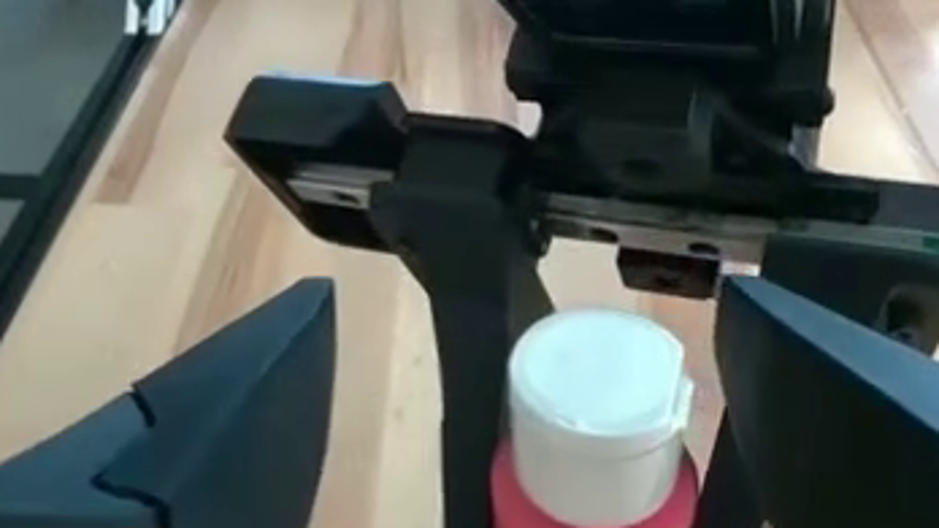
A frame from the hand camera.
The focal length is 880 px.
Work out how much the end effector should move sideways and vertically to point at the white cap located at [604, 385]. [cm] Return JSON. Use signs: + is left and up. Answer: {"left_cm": -1.0, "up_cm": -1.8}
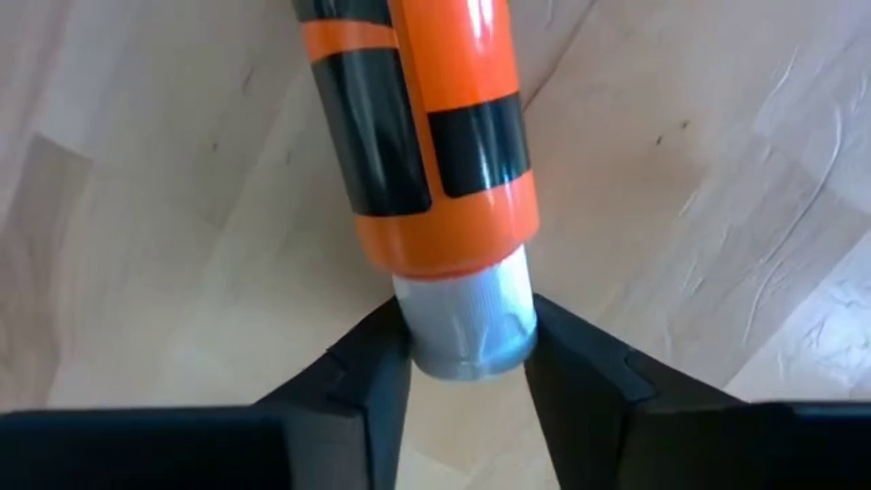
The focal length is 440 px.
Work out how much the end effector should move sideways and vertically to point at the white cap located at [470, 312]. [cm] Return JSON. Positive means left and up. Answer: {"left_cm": 0.4, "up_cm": 1.5}
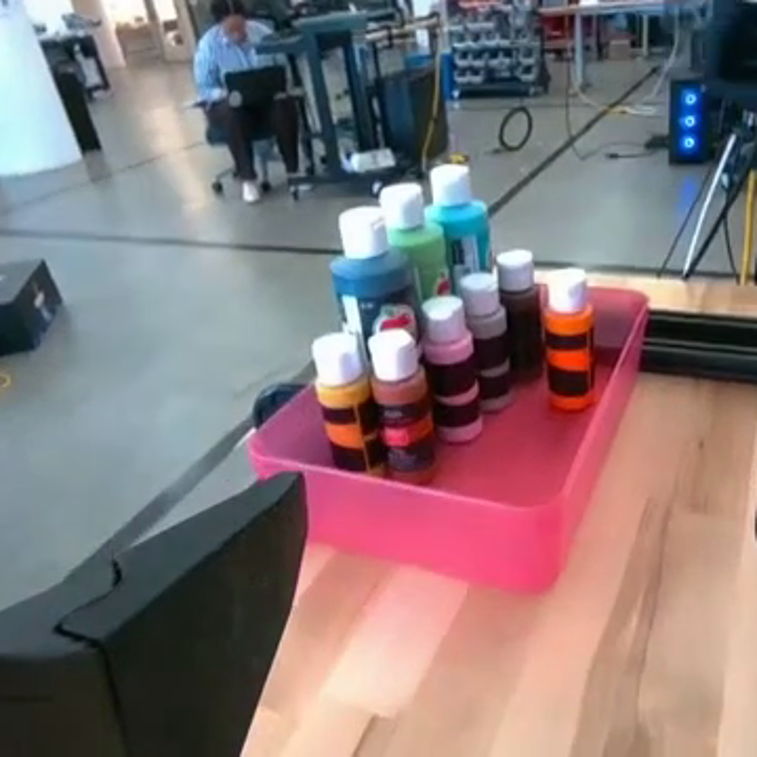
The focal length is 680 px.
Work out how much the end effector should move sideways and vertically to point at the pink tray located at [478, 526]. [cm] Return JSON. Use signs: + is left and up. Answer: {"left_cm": 0.8, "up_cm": -12.4}
